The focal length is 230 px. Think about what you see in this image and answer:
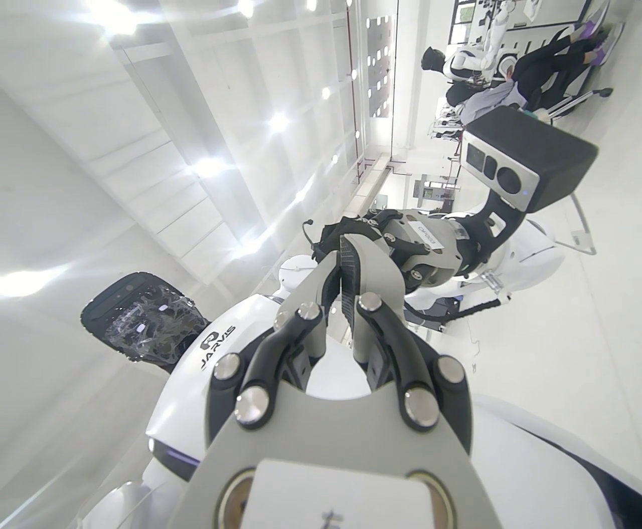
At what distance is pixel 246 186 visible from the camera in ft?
11.850

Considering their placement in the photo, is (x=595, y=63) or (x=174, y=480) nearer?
(x=174, y=480)

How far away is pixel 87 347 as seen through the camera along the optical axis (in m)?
2.428

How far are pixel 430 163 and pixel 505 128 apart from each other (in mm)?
7118

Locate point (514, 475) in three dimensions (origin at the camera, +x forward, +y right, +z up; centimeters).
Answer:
(24.3, 19.0, -25.0)

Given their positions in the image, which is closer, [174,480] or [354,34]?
[174,480]

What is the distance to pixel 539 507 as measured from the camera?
22.4 cm

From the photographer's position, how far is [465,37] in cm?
457.6

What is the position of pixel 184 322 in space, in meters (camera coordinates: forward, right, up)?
(0.502, -0.350, -0.170)

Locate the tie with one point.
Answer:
(309,222)

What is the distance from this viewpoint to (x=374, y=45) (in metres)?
5.378

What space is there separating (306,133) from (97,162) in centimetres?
312.9

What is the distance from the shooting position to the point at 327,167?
5.279m

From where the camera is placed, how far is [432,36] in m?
4.872

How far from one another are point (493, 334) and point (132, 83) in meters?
4.752

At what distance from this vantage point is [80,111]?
6.682 feet

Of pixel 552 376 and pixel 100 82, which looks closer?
pixel 552 376

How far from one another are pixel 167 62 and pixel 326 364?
3590 millimetres
